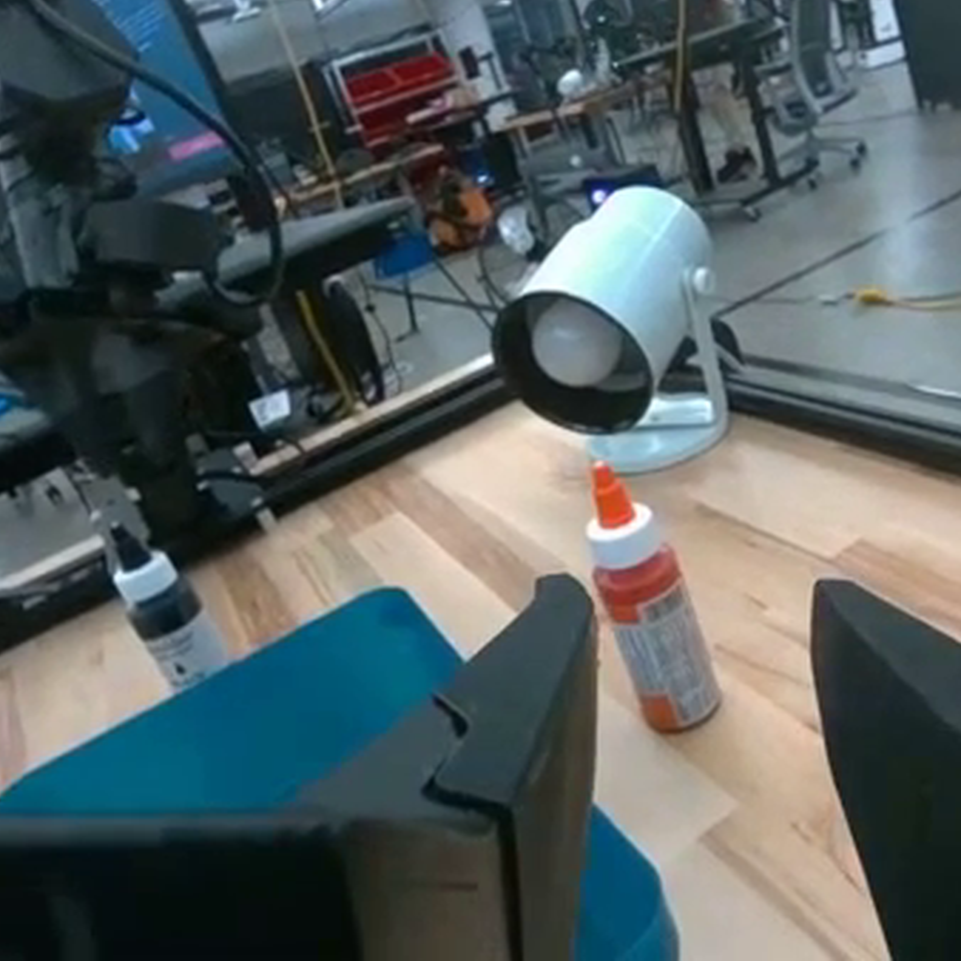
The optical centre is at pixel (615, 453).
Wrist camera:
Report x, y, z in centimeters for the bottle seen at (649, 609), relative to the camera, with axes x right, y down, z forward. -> (1.3, 6.1, 36.5)
